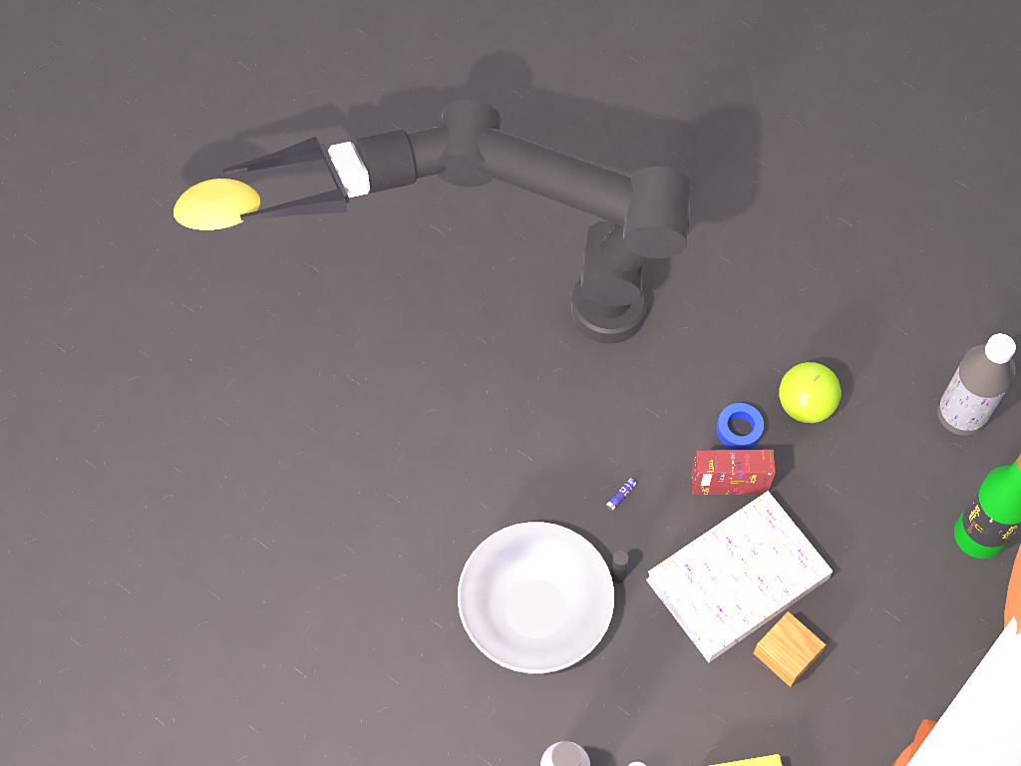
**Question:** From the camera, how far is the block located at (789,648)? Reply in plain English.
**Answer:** Somewhere near 1.82 m.

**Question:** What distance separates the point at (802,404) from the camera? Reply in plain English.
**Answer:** The point at (802,404) sits about 1.93 m away.

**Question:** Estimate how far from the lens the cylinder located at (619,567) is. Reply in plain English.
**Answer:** Roughly 1.84 m from the viewpoint.

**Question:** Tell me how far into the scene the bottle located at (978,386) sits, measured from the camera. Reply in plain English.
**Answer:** 1.86 m, roughly.

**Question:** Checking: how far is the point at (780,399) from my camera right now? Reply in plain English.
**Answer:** I'd say 1.96 m.

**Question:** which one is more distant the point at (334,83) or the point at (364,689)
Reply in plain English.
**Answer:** Farther: the point at (334,83)

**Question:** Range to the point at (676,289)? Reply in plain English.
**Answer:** Somewhere near 2.06 m.

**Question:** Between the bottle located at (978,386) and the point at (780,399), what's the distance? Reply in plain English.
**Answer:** Around 0.23 m.

